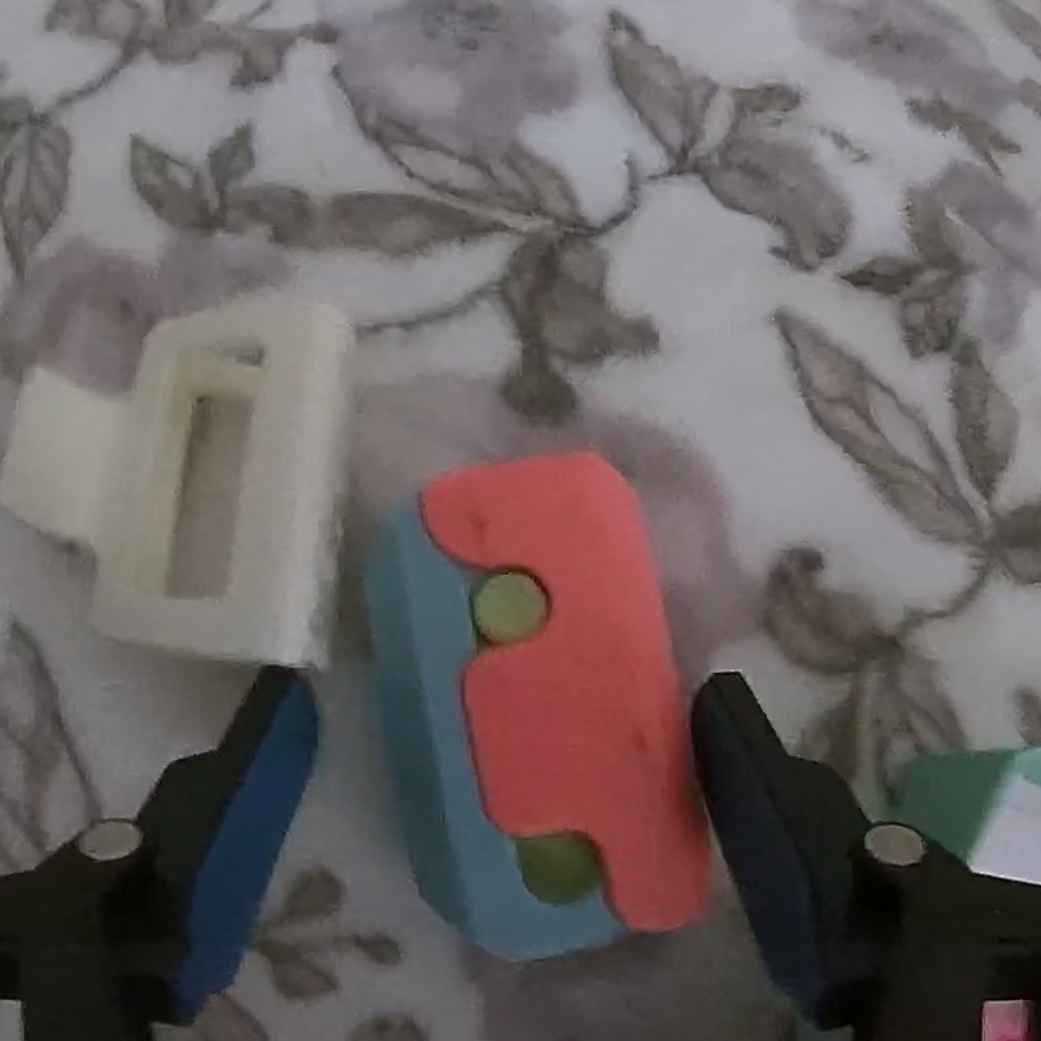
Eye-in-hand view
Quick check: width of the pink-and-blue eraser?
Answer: 43mm
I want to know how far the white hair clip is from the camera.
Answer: 111mm
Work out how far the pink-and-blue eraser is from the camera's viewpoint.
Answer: 107mm
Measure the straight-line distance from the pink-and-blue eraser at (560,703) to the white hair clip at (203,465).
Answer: 60mm
